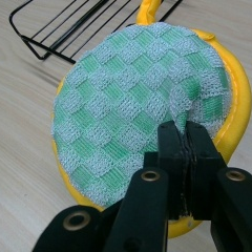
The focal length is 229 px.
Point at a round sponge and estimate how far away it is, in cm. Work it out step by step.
Location: (136, 99)
Edges: (58, 155), (214, 50)
Size in pixels = sqrt((214 - 58)^2 + (155 - 50)^2) = 188 px
True size: about 10.1 cm
Distance from the camera = focal length * true size / size in pixels = 229 * 10.1 / 188 = 12.3 cm
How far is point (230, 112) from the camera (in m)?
0.123
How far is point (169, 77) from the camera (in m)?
0.112
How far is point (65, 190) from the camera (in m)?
0.221
